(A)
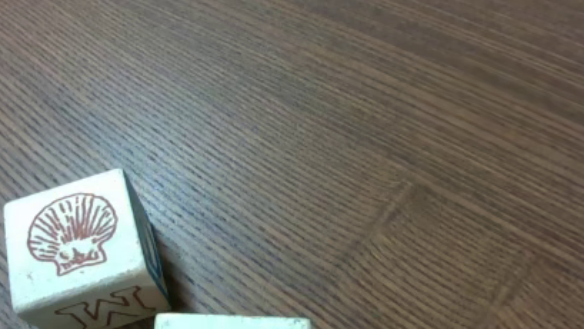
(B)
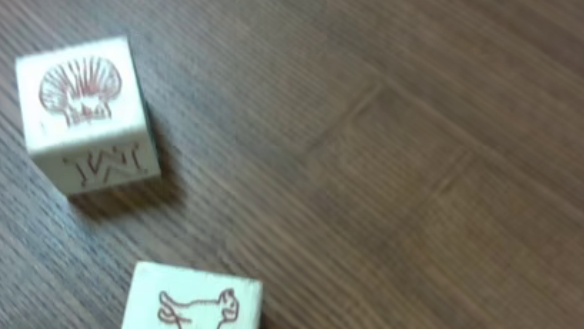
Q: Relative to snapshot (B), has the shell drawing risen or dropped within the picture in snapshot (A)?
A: dropped
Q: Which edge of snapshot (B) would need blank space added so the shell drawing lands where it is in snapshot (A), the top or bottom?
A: top
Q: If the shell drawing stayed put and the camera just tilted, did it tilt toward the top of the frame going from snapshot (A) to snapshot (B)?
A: no
